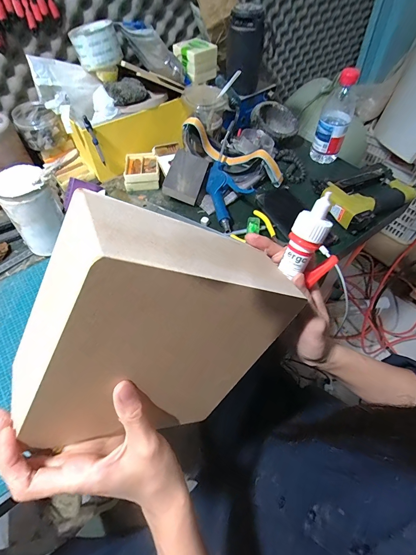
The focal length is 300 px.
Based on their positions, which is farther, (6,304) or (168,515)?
(6,304)

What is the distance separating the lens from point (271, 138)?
0.661 metres

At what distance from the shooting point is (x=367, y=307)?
1.267 m

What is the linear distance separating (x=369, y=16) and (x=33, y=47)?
1207mm

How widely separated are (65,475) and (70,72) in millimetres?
665

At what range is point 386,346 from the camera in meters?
1.206

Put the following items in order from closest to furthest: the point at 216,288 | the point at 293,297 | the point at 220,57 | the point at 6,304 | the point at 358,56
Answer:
the point at 216,288
the point at 293,297
the point at 6,304
the point at 220,57
the point at 358,56

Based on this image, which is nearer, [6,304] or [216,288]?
[216,288]

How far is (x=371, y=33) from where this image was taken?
113.4 cm

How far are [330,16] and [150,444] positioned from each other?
1.385m

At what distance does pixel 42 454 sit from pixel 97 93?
61.9 centimetres

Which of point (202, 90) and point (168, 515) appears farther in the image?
point (202, 90)

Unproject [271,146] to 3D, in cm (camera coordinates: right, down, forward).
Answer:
(14.3, -29.4, 66.6)

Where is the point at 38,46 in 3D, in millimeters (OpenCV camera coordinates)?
(-327, -445, 572)

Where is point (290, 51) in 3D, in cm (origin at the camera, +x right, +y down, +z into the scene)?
(26.8, -73.4, 96.5)

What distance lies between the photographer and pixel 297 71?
1.052 meters

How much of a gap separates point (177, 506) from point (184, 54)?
0.814m

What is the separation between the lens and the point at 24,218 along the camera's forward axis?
0.450 m

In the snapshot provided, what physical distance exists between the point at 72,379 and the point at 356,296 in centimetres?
139.3

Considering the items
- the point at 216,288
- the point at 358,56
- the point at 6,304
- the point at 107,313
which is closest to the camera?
the point at 107,313

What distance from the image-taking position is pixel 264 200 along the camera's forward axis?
581mm

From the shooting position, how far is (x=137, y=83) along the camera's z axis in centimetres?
59.4

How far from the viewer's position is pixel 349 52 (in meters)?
1.160
